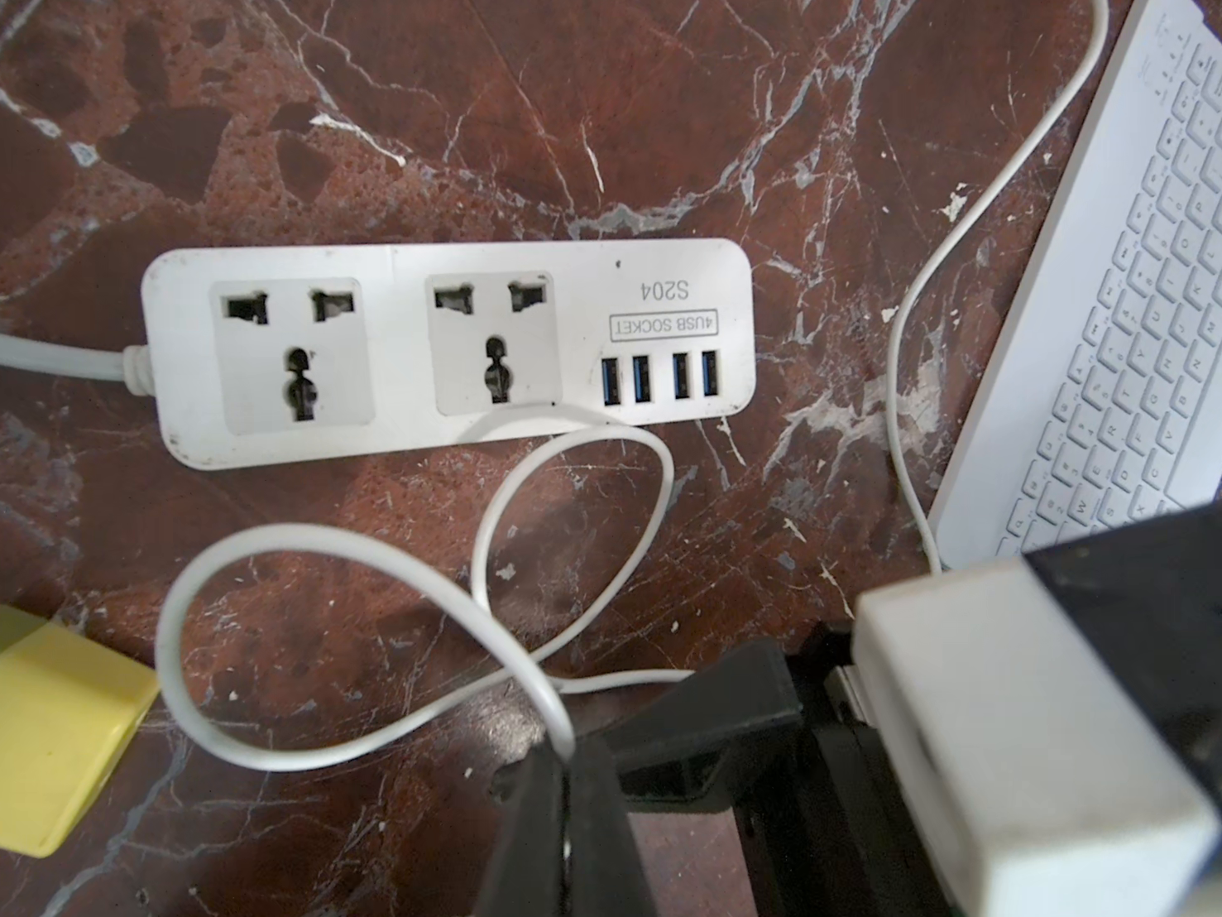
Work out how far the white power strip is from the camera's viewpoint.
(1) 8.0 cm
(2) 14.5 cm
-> (2) 14.5 cm
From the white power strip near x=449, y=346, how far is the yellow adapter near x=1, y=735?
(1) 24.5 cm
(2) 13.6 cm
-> (2) 13.6 cm
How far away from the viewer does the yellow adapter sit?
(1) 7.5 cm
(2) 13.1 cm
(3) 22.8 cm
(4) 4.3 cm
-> (2) 13.1 cm
